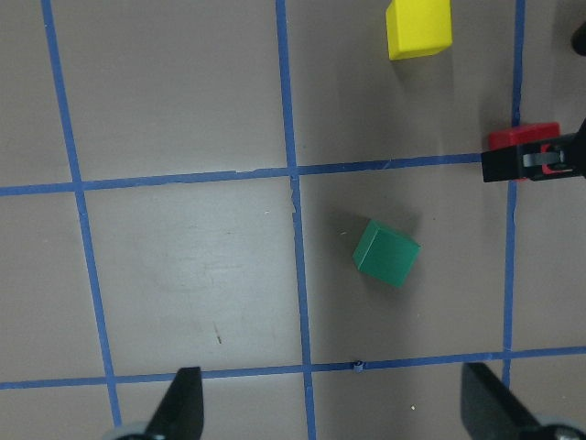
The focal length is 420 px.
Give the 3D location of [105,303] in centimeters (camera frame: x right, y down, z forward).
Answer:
(-22.2, 9.6, 49.7)

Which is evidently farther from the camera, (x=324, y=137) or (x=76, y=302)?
(x=76, y=302)

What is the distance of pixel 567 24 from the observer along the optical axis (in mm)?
433

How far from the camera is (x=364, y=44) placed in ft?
1.44

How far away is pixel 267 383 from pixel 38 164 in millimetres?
362

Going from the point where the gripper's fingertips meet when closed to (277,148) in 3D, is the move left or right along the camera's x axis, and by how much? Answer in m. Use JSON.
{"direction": "left", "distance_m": 0.031}

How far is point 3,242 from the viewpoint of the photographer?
0.48 meters

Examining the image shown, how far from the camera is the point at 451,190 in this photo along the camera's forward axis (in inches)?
18.42

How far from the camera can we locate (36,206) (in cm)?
47.4

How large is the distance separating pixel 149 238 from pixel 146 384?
0.18 m

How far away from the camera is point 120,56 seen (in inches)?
17.36

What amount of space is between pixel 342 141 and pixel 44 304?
0.39 metres

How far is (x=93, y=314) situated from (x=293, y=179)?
0.933 feet

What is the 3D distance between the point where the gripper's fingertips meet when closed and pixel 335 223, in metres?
0.32

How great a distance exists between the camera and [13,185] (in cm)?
46.9

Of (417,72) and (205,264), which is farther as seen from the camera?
(205,264)

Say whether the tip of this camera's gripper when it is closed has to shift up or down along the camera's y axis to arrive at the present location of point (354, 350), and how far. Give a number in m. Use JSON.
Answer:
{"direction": "down", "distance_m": 0.097}

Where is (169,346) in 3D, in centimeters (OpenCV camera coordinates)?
(-15.0, 15.0, 50.8)

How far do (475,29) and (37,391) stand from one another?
65.2 cm

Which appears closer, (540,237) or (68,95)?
(68,95)

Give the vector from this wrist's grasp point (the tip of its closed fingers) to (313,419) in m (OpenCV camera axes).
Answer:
(0.010, 0.188, 0.367)

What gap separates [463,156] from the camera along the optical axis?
0.46 meters

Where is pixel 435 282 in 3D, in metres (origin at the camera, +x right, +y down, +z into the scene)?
(0.161, 0.070, 0.490)

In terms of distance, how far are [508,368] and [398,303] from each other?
6.28 inches

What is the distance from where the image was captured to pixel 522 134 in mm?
408
